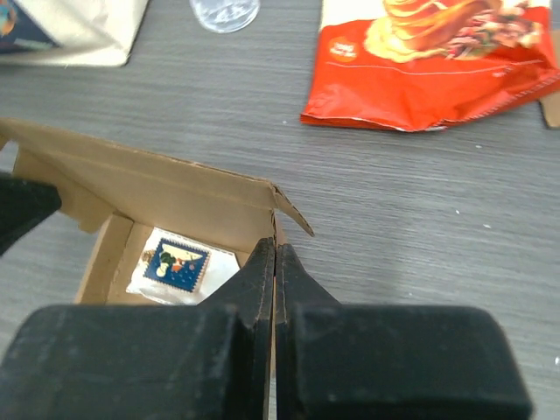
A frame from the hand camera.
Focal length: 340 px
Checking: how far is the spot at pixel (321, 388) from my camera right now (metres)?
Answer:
I'd estimate 0.030 m.
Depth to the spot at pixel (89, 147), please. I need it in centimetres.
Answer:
About 13.2 cm from the camera.
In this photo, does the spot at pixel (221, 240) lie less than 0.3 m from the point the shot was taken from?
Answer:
Yes
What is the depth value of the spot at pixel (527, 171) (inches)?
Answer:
It's 9.9 in away.
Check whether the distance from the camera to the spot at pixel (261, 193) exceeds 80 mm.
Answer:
Yes
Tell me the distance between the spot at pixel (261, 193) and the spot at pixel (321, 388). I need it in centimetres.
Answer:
~9.4 cm
